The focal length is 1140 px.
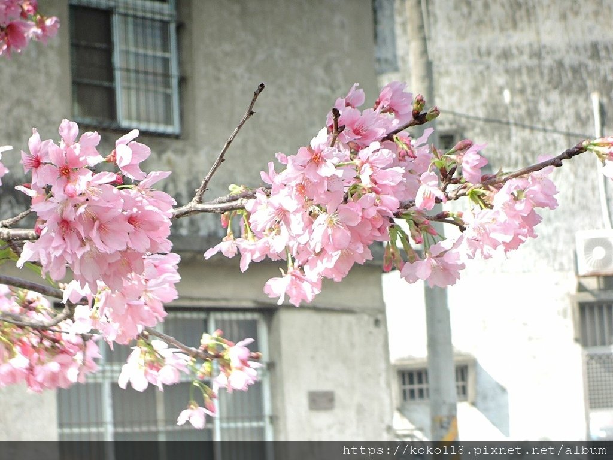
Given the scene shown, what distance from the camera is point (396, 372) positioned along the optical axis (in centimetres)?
1830

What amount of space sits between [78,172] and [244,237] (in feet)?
2.80

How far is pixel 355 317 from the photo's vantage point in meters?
10.4

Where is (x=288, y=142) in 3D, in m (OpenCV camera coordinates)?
(-0.17, -0.79, 10.30)

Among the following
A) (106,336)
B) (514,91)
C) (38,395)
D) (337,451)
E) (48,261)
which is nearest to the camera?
(48,261)

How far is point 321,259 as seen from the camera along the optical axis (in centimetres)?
308

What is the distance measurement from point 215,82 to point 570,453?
1132cm

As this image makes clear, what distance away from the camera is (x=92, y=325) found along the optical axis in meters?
3.53

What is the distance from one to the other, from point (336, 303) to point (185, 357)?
248 inches

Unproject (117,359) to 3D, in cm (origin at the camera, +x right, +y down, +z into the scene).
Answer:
(-149, 102, 895)

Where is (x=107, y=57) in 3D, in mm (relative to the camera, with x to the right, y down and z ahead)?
(-1669, -1448, 9531)

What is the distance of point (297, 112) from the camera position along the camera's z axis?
10.4m

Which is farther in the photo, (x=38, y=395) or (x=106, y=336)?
(x=38, y=395)

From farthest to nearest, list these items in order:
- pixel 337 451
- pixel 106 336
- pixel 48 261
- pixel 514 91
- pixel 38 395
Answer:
pixel 514 91 > pixel 337 451 > pixel 38 395 > pixel 106 336 > pixel 48 261

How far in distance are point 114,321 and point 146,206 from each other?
877 mm

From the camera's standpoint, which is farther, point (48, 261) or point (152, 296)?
point (152, 296)

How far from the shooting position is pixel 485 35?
19.0 metres

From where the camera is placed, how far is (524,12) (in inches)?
756

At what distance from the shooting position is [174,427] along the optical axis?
9164 mm

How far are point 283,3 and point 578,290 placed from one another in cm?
953

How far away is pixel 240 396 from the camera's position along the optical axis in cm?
964

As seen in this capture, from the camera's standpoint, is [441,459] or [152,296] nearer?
[152,296]

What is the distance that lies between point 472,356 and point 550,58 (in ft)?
17.0
